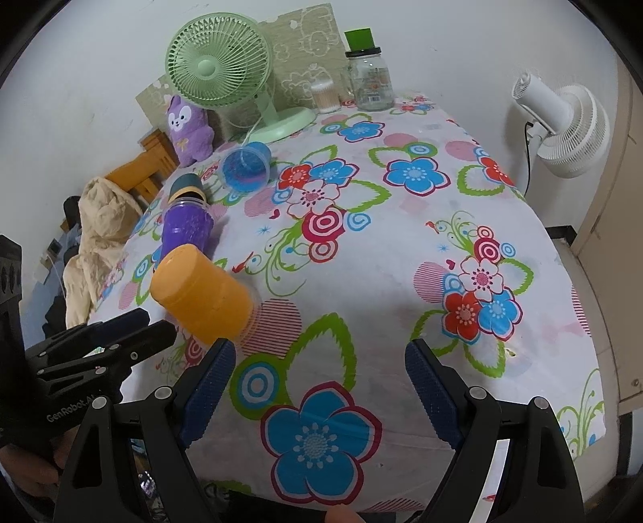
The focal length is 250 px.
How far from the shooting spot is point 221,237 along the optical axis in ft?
1.009

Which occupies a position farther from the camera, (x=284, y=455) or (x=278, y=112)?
(x=278, y=112)

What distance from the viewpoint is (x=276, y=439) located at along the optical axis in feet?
0.491

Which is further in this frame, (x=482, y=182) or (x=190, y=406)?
(x=482, y=182)

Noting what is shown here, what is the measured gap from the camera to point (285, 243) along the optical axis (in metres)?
0.261

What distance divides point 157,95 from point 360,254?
2.472 feet

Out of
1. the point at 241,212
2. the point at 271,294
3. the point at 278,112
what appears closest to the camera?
the point at 271,294

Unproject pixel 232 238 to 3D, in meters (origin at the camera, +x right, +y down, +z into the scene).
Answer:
(-0.110, -0.046, 0.297)

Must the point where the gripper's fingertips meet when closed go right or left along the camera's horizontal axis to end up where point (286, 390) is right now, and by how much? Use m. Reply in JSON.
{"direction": "left", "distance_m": 0.026}

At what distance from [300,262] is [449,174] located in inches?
8.16

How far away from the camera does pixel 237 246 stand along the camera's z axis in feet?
0.932

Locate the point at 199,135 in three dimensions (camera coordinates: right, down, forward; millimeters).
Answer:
(-308, -359, 506)

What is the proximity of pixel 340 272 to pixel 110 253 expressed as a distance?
0.808 metres

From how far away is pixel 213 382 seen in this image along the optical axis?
87mm

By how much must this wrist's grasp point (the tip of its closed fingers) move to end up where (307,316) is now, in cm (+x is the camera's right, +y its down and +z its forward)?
(-1.1, -0.3, 7.4)

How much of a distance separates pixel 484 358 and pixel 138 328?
27.0 cm

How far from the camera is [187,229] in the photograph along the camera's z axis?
0.833ft

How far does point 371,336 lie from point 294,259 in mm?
109

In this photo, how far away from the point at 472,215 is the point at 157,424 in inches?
10.87

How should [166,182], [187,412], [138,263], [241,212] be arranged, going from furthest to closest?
1. [166,182]
2. [138,263]
3. [241,212]
4. [187,412]

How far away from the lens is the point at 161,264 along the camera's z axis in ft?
0.573

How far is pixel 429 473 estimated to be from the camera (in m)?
0.108

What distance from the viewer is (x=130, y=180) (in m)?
0.643

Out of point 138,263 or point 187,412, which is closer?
point 187,412

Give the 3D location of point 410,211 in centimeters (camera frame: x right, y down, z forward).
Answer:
(9.3, -6.5, 23.5)

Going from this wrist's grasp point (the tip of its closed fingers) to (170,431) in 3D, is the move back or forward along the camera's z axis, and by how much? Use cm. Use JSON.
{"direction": "back", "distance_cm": 7.8}

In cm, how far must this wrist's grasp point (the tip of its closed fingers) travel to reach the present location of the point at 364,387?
5.8
